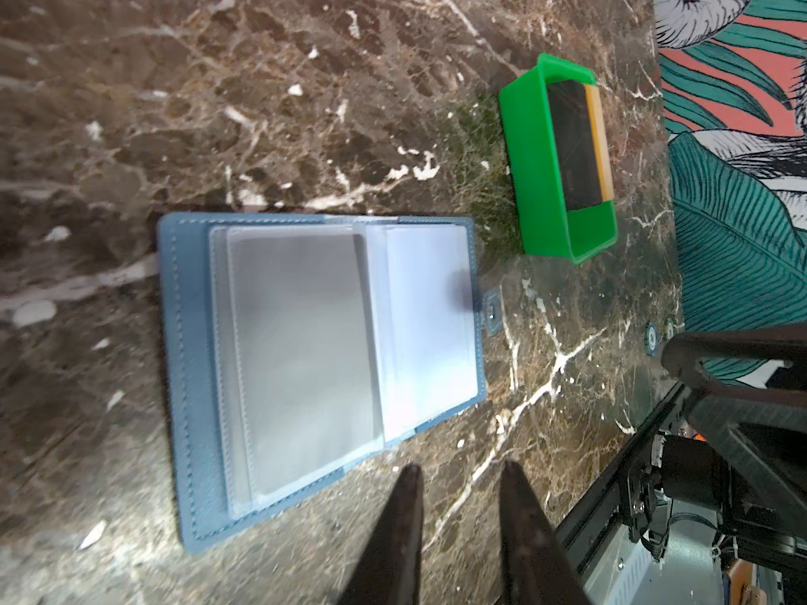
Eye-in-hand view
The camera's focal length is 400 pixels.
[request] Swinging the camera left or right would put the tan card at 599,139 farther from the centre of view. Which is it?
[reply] left
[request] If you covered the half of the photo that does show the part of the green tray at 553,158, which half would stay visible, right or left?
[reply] left
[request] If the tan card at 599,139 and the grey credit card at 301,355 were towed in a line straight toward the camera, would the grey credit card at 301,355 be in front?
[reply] yes
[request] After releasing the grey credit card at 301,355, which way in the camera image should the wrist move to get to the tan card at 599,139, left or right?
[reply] right
